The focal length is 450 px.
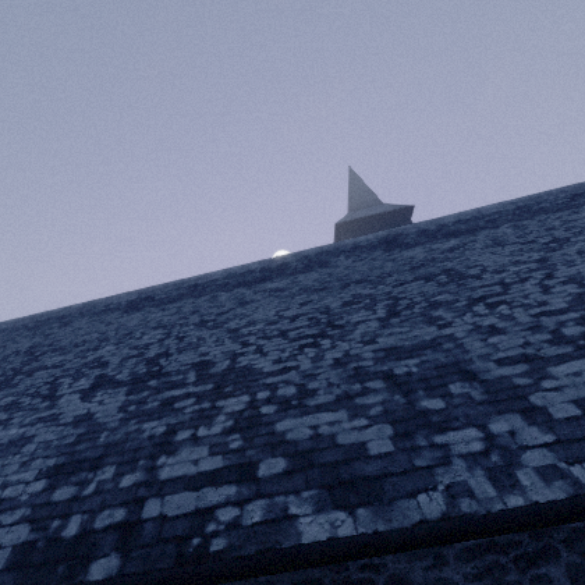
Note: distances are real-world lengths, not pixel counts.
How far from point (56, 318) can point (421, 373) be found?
415 inches

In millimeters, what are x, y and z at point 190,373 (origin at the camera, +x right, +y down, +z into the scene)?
(-1785, 1420, 7623)

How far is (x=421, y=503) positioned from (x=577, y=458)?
154 centimetres

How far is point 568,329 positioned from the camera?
641 cm

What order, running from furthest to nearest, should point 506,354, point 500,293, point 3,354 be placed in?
point 3,354 → point 500,293 → point 506,354

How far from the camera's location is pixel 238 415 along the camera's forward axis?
616cm

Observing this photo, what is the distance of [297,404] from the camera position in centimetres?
613

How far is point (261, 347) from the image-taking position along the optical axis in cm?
802

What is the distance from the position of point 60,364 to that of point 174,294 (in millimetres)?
3653

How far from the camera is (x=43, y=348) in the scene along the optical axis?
409 inches

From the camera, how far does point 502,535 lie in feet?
13.6

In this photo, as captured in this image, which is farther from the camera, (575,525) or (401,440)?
(401,440)

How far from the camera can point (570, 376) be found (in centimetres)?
548

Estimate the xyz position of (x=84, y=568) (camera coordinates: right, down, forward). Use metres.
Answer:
(-2.08, 2.76, 4.34)

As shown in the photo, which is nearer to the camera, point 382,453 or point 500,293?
point 382,453

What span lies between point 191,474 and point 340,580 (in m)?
2.06

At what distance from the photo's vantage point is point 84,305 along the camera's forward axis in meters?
12.6

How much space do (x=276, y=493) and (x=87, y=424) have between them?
3633 mm

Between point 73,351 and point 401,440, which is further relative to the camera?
point 73,351

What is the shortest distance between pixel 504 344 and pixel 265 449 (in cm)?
364

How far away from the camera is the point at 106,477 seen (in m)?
5.54

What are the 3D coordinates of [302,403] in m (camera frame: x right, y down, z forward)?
(0.13, 1.53, 6.14)

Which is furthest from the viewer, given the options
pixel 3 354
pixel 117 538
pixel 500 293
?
pixel 3 354
